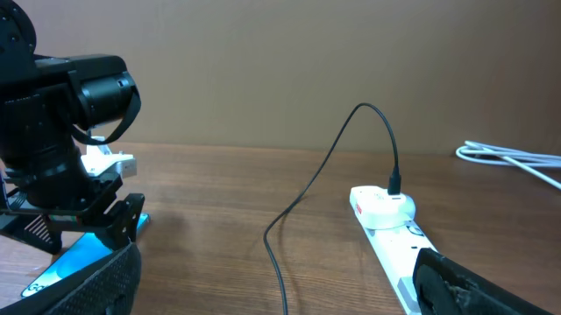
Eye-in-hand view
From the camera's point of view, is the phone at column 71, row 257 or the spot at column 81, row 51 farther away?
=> the spot at column 81, row 51
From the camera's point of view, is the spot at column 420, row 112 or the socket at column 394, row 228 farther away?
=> the spot at column 420, row 112
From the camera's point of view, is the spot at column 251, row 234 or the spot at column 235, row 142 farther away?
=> the spot at column 235, row 142
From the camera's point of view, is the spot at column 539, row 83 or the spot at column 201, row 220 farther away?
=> the spot at column 539, row 83
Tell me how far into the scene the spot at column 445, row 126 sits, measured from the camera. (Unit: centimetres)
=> roughly 59.4 centimetres
